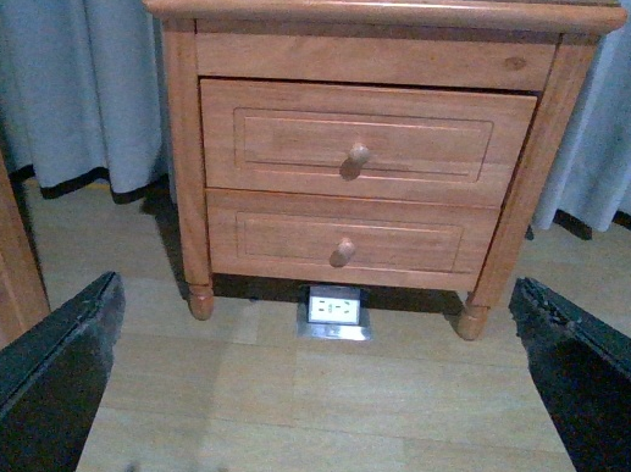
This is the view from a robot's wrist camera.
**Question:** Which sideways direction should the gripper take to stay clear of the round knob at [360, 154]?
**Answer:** left

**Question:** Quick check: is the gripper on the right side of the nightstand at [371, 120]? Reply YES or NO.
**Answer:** NO

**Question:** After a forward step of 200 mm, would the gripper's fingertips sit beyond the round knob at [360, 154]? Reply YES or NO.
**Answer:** NO

